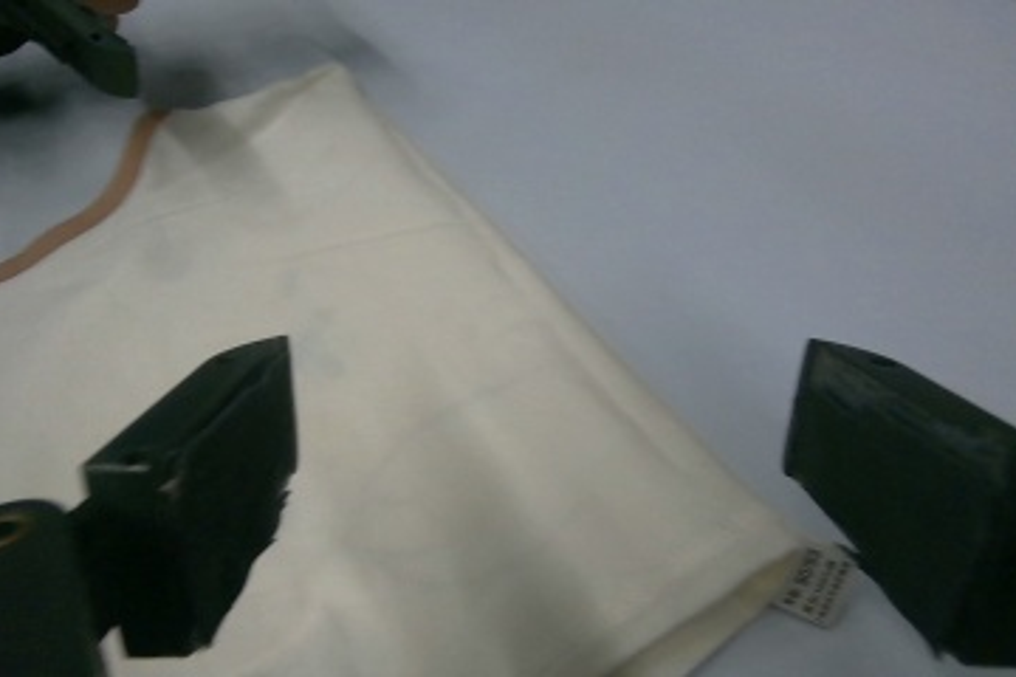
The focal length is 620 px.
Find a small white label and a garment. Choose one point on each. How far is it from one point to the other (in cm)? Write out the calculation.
Small white label: pixel (814, 593), depth ≈ 13.6 cm
Garment: pixel (523, 537), depth ≈ 15.2 cm
Difference across the image ≈ 6.4 cm
Depth difference = 15.2 - 13.6 = 1.6 cm
Total distance = √(difference across the image² + depth difference²) = √(6.4² + 1.6²) = 6.6 cm
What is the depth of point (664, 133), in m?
0.24
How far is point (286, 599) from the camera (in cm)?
15.1
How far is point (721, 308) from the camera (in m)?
0.19
